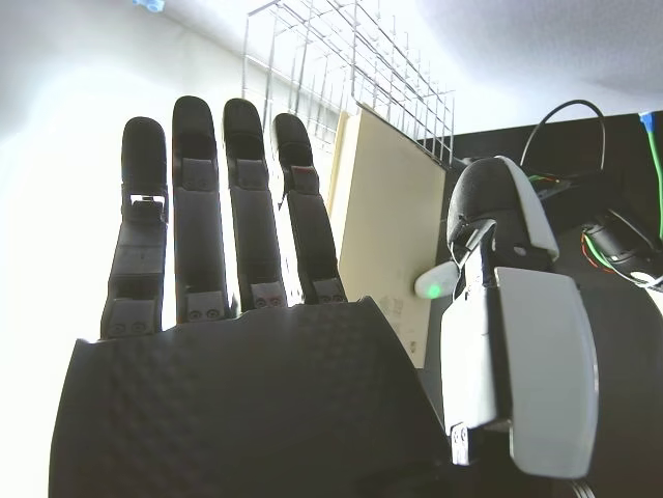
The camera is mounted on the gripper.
Estimate the distance between the camera and the surface at 630,54.
A) 30.1 centimeters B) 46.2 centimeters
A
depth of the surface at 189,48
A) 31.7 centimeters B) 18.3 centimeters
A
How far is the surface at 106,123 from where the picture was taken?
A) 52.8 centimeters B) 27.1 centimeters
B
The surface at 3,174 vs the surface at 240,89, which is nearer the lens?
A) the surface at 3,174 B) the surface at 240,89
A
From the surface at 4,158, how far is the surface at 630,54?
A) 154.4 centimeters B) 258.8 centimeters C) 54.9 centimeters D) 92.1 centimeters
C
The surface at 609,28 — depth?
A) 50.8 centimeters B) 14.6 centimeters C) 27.2 centimeters
C
How far does the surface at 609,28 sit from the surface at 106,123?
A) 44.7 centimeters B) 89.3 centimeters C) 178.4 centimeters
A
